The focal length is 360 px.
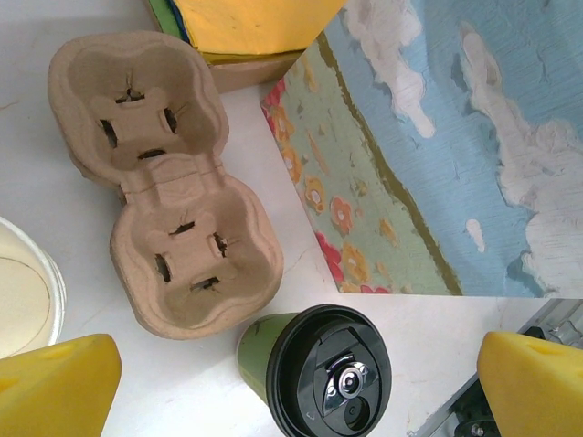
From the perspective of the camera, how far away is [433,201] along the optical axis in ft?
0.685

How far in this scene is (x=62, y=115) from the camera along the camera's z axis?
0.217 metres

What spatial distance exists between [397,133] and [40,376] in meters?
0.198

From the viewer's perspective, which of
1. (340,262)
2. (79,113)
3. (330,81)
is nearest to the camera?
(79,113)

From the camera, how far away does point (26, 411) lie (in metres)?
0.065

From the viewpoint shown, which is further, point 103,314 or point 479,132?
point 103,314

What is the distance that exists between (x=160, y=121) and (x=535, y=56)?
247mm

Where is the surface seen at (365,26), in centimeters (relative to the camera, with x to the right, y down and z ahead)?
(4.4, -11.4, 21.1)

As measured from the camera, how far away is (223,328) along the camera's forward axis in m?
0.242

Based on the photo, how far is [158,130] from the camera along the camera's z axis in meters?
0.283

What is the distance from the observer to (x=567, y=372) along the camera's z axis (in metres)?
0.068

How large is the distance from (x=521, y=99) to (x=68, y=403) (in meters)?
0.180

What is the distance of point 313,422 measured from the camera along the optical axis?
7.97 inches

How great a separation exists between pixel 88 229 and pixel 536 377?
28.8 centimetres

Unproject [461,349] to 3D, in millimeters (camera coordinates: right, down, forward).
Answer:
(209, 161, 438)

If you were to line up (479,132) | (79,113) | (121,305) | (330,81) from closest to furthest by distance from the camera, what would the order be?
(479,132) < (79,113) < (330,81) < (121,305)

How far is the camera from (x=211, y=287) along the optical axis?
283mm

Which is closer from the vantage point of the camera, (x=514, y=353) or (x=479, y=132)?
(x=514, y=353)

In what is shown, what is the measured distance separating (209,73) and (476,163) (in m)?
0.195

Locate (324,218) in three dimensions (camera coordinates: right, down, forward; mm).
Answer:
(31, 0, 332)

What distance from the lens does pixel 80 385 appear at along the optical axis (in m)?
0.079

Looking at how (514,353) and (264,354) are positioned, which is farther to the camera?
(264,354)

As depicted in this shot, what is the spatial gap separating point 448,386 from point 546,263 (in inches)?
11.97
